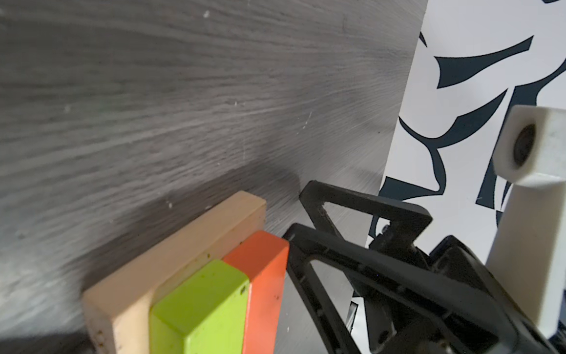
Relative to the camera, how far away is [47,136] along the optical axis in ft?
0.213

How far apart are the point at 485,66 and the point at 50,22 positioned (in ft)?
1.790

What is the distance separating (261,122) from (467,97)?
45.8 centimetres

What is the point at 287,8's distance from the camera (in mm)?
137

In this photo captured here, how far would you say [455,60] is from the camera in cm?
49.7

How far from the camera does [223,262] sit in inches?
4.37

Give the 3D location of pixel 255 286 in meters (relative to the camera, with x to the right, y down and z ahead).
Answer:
(-0.010, 0.036, 0.114)

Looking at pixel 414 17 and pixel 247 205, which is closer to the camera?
pixel 247 205

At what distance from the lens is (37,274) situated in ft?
0.233

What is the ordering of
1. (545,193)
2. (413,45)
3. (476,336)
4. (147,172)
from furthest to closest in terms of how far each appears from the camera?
(413,45)
(545,193)
(476,336)
(147,172)

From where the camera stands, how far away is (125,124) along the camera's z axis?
8.1 centimetres

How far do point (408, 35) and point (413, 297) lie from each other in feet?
1.112

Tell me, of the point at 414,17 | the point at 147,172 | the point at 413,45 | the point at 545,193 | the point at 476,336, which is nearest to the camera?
the point at 147,172

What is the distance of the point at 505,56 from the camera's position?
1.550ft

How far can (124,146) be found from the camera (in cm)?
8.3

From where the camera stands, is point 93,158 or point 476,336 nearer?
point 93,158

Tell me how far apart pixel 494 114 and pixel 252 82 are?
478 millimetres

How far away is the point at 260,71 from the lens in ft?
0.432

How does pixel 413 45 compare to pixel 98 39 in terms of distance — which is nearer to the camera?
pixel 98 39

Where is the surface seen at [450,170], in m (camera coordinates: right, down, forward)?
(0.255, -0.010, 0.534)

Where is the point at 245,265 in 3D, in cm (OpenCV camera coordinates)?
(-1.4, 2.9, 11.5)

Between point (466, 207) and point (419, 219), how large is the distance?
1.298ft

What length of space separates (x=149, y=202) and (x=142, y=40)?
0.043 meters
